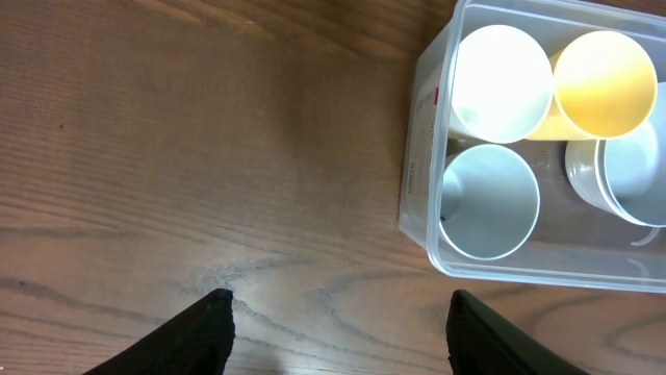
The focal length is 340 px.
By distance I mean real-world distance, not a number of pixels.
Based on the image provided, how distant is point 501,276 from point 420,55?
0.655 ft

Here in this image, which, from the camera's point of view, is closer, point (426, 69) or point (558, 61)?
point (558, 61)

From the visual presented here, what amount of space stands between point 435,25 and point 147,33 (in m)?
0.247

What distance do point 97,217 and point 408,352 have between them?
0.295 metres

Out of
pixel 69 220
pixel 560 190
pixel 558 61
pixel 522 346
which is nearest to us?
pixel 522 346

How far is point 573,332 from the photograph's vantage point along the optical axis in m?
0.339

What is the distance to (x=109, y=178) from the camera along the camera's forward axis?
271 mm

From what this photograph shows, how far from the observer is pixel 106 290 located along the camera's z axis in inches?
10.79

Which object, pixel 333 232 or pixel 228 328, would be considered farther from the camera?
pixel 333 232

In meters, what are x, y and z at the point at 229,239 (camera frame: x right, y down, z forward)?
(-0.090, 0.043, 0.287)

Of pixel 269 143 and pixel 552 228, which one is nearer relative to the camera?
pixel 269 143

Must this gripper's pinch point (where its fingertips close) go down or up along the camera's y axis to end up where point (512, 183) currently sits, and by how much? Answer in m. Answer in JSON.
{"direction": "up", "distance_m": 0.037}

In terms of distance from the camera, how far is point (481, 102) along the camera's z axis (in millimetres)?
235

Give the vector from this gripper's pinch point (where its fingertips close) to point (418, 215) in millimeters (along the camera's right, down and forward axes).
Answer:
(60, -15, 146)

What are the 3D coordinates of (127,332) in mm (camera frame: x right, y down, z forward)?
(-173, 120, 278)

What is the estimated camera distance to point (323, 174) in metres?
0.296

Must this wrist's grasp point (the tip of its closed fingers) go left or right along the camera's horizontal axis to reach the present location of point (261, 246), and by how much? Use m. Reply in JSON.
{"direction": "left", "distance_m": 0.063}

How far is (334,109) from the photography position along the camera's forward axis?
0.296 metres

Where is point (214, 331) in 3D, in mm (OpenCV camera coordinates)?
(-30, 36, 84)

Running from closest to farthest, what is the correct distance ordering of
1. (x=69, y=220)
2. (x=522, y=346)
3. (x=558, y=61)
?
(x=522, y=346) → (x=558, y=61) → (x=69, y=220)

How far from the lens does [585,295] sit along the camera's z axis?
0.340 m

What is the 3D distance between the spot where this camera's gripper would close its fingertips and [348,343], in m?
0.236

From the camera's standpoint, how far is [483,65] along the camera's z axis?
233 mm

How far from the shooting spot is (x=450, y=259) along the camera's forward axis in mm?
215

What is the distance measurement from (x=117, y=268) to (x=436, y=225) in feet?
0.833

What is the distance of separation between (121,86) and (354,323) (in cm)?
28.1

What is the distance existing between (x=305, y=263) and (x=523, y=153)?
0.755ft
